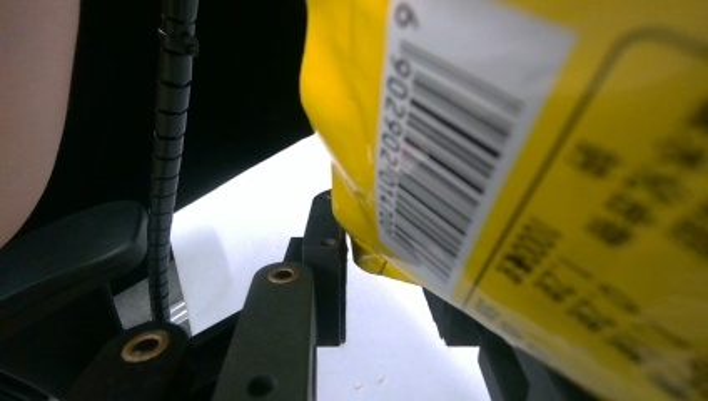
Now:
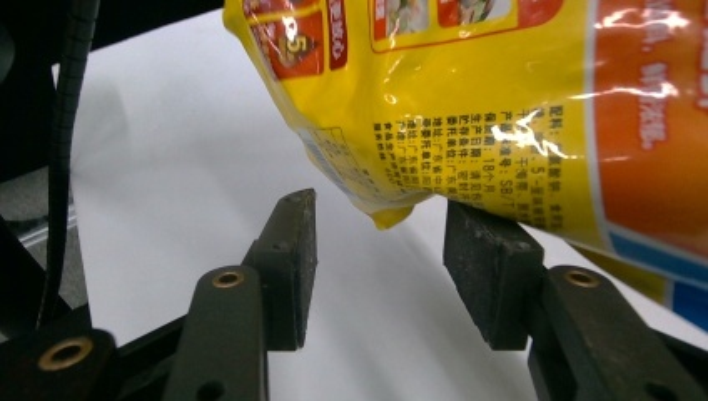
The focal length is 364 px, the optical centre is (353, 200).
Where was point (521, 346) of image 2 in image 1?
on the gripper
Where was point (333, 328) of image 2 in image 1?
out of view
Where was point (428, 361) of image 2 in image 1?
out of view
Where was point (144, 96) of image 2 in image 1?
[237, 237]
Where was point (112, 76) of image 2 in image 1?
[211, 221]
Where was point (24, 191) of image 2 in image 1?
[130, 301]
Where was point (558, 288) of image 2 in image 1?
on the gripper
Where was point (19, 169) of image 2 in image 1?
[127, 283]
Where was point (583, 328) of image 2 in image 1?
on the gripper
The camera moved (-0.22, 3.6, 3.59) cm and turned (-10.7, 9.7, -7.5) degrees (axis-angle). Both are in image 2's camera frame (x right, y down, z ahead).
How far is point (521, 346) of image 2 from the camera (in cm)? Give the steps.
Same point in image 1: it moves with the camera, so can't triangulate
Estimated depth ≈ 7.7 cm
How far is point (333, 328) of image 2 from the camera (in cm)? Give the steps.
Same point in image 1: out of view, so can't triangulate
Estimated depth ≈ 15.9 cm
